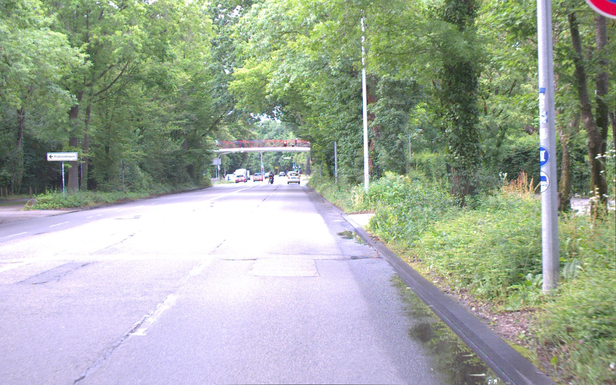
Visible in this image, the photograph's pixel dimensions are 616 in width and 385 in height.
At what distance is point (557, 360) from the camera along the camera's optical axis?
8.02 meters

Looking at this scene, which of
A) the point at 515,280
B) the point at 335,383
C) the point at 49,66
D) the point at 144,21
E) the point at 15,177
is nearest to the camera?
the point at 335,383

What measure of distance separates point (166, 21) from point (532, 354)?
171ft

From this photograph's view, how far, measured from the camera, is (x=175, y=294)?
13098 millimetres

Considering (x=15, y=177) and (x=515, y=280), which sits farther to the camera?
(x=15, y=177)

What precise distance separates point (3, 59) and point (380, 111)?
15.1 m

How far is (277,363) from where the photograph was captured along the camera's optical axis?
856 centimetres

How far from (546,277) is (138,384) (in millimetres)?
4889

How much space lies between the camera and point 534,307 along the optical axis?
1016cm

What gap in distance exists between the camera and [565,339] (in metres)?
8.08

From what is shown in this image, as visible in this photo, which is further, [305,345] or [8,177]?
[8,177]

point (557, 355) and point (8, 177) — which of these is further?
point (8, 177)

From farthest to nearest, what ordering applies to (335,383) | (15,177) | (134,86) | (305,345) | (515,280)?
(15,177) > (134,86) > (515,280) > (305,345) > (335,383)

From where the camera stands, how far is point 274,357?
8.78 meters

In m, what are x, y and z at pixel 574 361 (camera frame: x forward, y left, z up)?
(7.58, -1.85, -1.18)

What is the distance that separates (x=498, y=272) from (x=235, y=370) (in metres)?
3.88

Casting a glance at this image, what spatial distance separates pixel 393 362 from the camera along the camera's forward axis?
8.69 m

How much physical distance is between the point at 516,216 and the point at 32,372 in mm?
8657

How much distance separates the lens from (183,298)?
12730 mm

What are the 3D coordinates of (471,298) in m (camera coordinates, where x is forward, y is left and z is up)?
(11.77, -1.77, -1.17)

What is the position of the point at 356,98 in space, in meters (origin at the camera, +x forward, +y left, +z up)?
(46.98, -2.15, 3.81)

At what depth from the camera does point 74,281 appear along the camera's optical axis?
14.6 m

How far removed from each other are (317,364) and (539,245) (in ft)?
13.3
